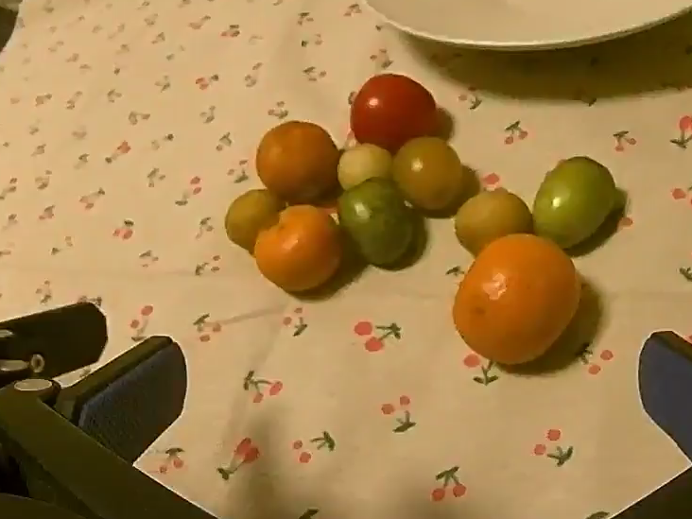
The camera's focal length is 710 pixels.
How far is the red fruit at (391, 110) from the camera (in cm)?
31.7
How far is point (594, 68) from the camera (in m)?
0.320
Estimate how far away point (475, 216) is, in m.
0.259
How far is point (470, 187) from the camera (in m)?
0.295
